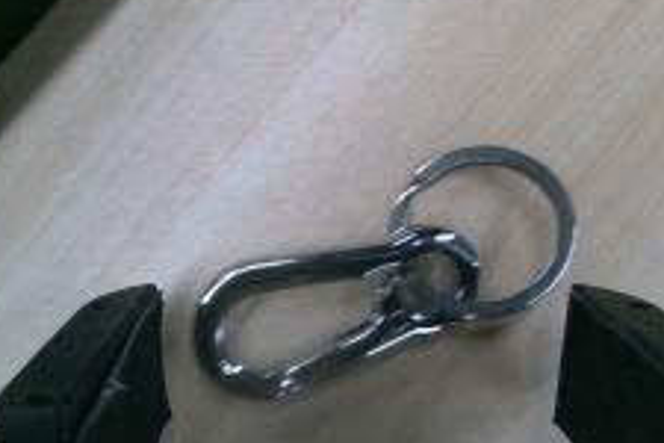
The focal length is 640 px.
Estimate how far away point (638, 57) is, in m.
0.118
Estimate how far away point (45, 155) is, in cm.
11.1
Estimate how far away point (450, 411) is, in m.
0.114
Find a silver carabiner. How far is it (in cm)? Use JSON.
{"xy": [402, 320], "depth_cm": 11.4}
